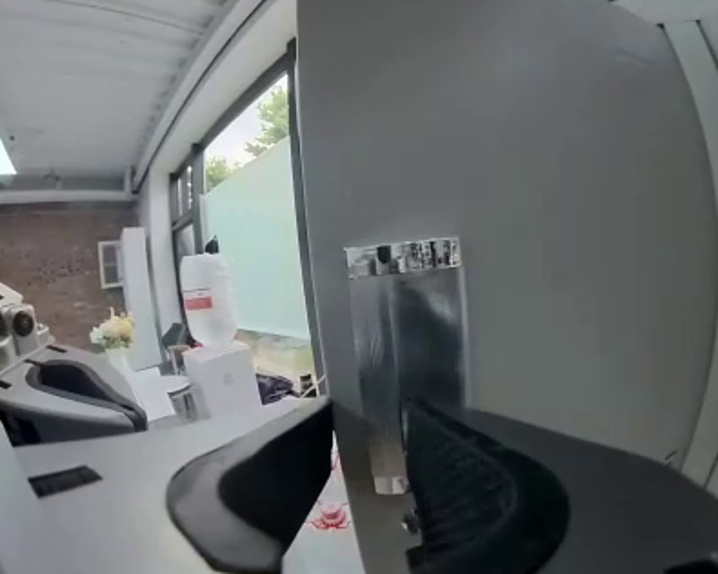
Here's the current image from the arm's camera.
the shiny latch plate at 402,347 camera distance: 10.7 centimeters
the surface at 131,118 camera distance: 207.4 centimeters
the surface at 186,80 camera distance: 154.6 centimeters
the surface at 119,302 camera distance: 333.6 centimeters
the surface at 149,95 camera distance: 181.9 centimeters
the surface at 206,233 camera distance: 246.5 centimeters
